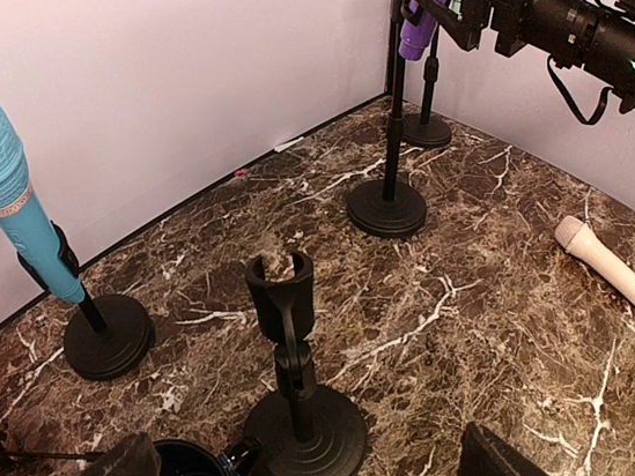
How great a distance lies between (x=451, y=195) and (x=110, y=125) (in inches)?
19.28

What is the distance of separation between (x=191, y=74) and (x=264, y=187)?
0.660ft

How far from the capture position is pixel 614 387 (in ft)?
1.11

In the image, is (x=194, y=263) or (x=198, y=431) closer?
(x=198, y=431)

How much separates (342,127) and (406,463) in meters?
0.58

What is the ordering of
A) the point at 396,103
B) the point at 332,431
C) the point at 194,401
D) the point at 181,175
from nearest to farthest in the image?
the point at 332,431 → the point at 194,401 → the point at 396,103 → the point at 181,175

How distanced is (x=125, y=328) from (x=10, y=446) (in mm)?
197

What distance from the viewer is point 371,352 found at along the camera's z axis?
0.39m

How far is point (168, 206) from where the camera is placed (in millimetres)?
583

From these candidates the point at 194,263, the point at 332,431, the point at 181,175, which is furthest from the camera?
the point at 181,175

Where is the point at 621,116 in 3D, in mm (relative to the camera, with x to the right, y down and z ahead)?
(556, -224, 556)

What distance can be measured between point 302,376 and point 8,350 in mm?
418

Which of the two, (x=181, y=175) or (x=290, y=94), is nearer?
(x=181, y=175)

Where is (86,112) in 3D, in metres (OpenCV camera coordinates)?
(-0.281, -0.156, 0.413)

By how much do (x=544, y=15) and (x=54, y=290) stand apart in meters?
0.45

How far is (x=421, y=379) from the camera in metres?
0.37

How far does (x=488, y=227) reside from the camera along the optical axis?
527 millimetres

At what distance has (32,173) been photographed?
0.39m

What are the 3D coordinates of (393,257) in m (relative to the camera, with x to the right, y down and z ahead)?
(0.095, 0.024, 0.489)

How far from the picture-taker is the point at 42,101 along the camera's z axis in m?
0.36

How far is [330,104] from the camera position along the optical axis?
0.76m

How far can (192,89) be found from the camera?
51.6 centimetres

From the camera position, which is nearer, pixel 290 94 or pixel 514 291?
pixel 514 291
